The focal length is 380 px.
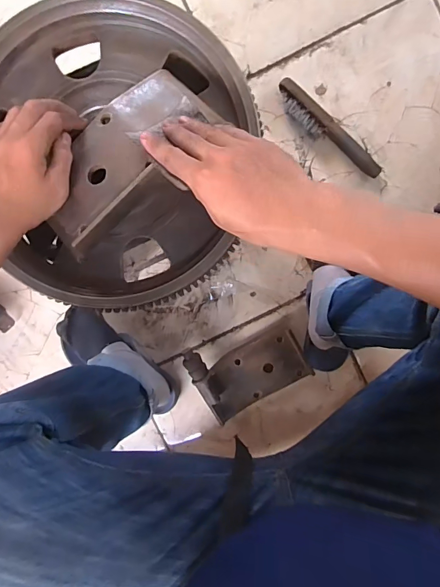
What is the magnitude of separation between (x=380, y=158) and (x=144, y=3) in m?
0.500

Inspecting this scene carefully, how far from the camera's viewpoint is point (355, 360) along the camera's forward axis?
73.1cm

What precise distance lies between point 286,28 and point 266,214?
600 millimetres

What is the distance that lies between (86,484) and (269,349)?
1.416ft

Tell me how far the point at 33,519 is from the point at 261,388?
484 millimetres

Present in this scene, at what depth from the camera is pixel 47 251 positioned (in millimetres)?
439

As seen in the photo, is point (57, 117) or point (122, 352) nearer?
point (57, 117)

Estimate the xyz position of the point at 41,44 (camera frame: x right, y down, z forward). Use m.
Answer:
(-0.184, -0.257, 0.396)

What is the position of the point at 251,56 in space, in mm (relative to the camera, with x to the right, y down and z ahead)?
(57, -434, 707)

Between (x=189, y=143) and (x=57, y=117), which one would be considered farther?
(x=57, y=117)

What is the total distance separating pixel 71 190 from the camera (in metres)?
0.380

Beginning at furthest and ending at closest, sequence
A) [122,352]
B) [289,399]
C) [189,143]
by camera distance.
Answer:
1. [289,399]
2. [122,352]
3. [189,143]

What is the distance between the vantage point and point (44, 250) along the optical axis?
1.444ft

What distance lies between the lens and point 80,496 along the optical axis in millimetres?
330

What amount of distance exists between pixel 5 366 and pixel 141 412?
0.352 meters

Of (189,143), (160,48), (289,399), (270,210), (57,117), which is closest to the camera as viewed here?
(270,210)

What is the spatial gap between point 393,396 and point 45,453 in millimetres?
326

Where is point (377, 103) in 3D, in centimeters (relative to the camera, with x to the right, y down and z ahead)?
(29.0, -34.8, 71.0)

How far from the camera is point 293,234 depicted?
10.85 inches

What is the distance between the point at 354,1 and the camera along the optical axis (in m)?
0.698

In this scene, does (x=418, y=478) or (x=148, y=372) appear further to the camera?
(x=148, y=372)

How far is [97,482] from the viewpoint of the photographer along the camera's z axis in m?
0.349

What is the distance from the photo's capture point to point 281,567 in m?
0.390
